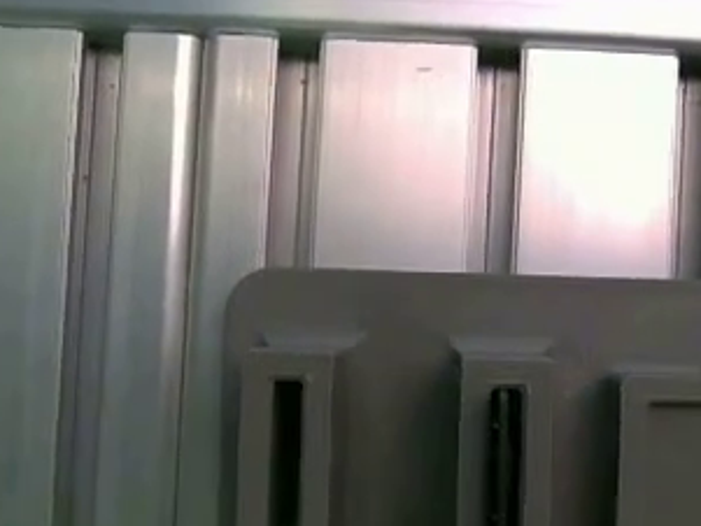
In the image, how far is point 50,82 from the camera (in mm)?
189

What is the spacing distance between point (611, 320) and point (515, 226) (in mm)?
26

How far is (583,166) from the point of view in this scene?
0.586 feet

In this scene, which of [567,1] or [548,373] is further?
[567,1]

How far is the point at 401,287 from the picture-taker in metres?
0.17

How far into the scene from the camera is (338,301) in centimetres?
17.5

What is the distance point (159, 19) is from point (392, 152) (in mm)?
54

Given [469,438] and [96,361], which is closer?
[469,438]

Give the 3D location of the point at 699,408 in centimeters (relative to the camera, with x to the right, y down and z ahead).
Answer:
(6.2, 2.6, 16.0)

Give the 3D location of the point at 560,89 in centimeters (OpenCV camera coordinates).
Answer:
(4.1, -3.4, 18.0)

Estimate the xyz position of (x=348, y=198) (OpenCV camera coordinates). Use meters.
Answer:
(0.000, -0.013, 0.182)

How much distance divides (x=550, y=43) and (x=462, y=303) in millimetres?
55

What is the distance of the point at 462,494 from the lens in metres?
0.16

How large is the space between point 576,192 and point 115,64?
9.6 centimetres

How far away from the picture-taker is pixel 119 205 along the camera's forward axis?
187mm

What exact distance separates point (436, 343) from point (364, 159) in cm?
3.9

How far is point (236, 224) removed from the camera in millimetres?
184

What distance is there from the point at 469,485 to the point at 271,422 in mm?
36

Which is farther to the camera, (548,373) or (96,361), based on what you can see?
(96,361)

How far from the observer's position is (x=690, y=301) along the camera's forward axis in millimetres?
169

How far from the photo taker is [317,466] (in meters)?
0.15
